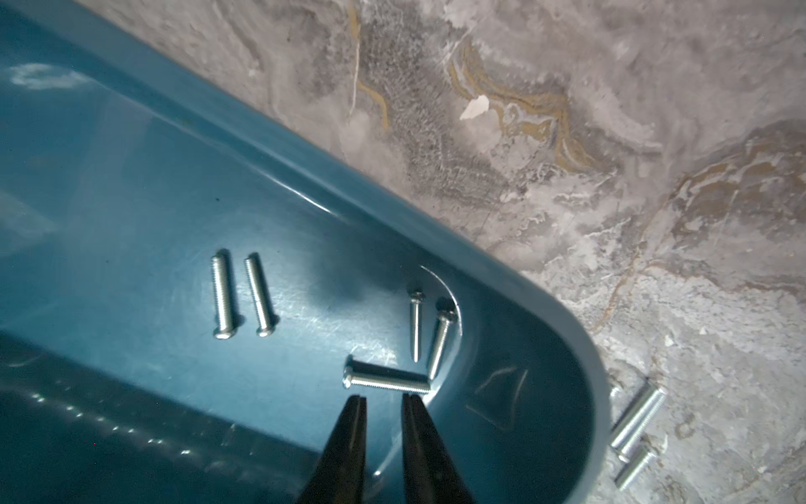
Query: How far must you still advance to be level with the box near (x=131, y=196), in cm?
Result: ~4.4 cm
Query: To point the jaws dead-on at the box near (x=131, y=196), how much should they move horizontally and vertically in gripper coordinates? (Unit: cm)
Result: 10.2 cm left, 5.6 cm up
